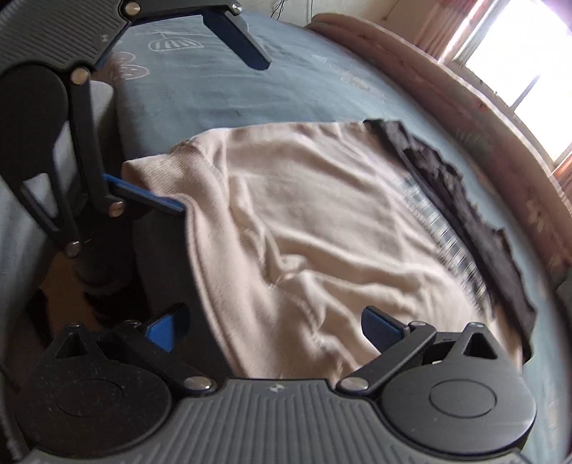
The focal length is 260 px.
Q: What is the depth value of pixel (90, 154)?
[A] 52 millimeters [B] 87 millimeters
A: [B] 87 millimeters
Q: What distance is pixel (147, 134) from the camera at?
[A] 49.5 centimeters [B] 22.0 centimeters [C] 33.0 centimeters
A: [B] 22.0 centimeters
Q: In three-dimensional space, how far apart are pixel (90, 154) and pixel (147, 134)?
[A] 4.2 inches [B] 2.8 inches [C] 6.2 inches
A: [C] 6.2 inches
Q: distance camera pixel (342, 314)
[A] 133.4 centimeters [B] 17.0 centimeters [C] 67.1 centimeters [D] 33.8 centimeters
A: [B] 17.0 centimeters
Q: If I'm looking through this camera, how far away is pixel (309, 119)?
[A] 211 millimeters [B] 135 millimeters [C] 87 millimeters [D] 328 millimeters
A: [D] 328 millimeters
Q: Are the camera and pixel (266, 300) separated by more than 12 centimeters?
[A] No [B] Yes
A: [B] Yes
